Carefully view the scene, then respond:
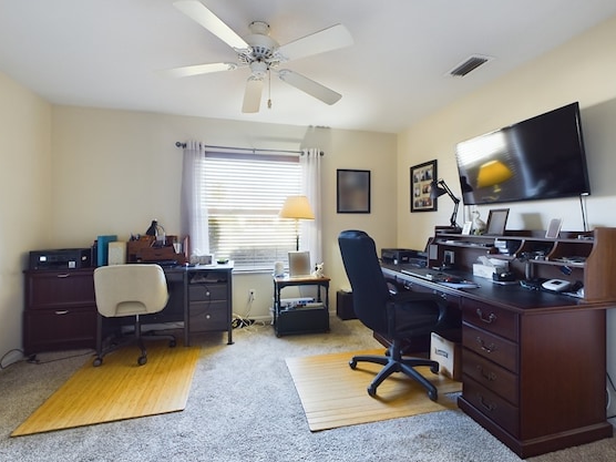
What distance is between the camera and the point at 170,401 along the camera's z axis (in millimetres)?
2084

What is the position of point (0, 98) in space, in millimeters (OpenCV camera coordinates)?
(-2551, -1108, 2436)

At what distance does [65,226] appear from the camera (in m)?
3.19

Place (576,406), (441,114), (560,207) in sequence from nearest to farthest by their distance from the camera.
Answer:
1. (576,406)
2. (560,207)
3. (441,114)

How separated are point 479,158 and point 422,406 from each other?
1991 mm

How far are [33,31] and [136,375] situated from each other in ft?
8.40

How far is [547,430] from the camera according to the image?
1629 millimetres

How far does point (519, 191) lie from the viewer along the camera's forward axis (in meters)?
2.27

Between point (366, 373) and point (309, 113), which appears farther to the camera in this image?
point (309, 113)

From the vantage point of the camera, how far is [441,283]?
219cm

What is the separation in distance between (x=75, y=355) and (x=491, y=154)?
13.3ft

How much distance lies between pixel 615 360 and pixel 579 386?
36cm

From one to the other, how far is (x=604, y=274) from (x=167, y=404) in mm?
2777

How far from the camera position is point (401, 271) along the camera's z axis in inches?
107

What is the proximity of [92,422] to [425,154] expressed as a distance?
3.83 metres

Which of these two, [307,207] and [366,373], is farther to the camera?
[307,207]

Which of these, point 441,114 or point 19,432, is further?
point 441,114

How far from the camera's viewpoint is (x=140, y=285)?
258 centimetres

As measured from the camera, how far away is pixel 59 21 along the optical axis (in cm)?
180

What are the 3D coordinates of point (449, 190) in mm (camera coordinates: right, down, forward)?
(1472, -433, 3123)

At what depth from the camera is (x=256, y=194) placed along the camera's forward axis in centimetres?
371

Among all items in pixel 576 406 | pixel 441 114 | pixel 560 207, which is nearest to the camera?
pixel 576 406

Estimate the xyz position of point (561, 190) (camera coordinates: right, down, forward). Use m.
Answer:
(1.66, -0.27, 1.97)
